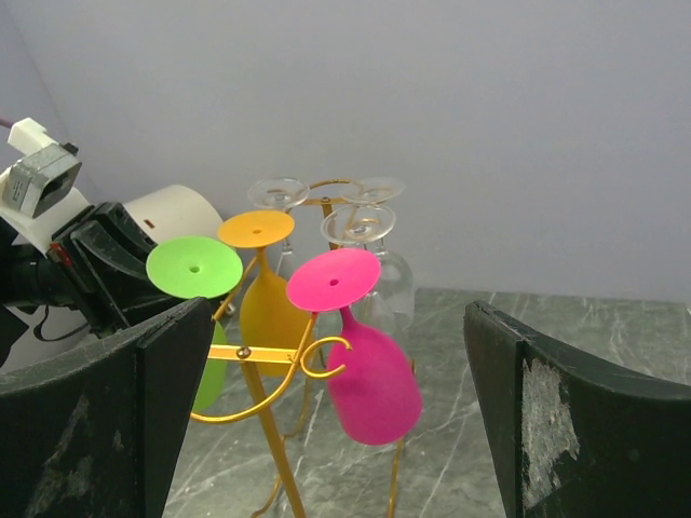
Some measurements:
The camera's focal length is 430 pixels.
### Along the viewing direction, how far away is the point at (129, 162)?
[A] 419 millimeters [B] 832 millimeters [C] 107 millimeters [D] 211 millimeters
B

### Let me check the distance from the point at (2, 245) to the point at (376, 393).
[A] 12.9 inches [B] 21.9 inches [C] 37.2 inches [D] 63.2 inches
A

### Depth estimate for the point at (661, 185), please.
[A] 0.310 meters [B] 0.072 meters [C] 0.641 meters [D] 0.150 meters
C

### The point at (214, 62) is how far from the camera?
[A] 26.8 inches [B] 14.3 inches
A

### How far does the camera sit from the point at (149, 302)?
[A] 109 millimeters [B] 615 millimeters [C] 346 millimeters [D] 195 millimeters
C

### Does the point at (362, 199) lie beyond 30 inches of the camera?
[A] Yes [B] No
B

